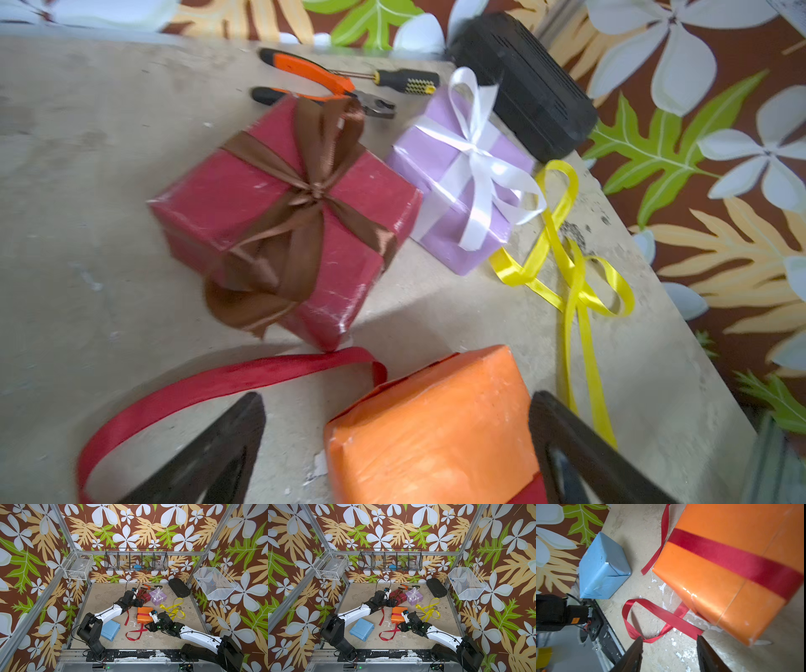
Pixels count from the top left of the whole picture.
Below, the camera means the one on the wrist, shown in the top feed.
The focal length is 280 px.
Relative to the hand, does the dark red box near x=282, y=208 fall on the left or right?
left
What is the depth gap between the gripper fingertips and the lilac box near x=462, y=184, along the approach direction only?
roughly 0.189 m
Estimate the vertical offset, in the gripper's frame, from the end-effector axis to the dark red box near x=282, y=208.
up 0.029 m
How far vertically does the tied brown bow near x=315, y=192 sit from the gripper's forward line, in the gripper's own frame?
up 0.034 m
how far left or right do the fingers have to go to be in line with the lilac box near x=462, y=184
right 0.055 m
How much should the claw move across and up or down to aim at the tied white bow near x=480, y=161?
right 0.074 m, up 0.038 m
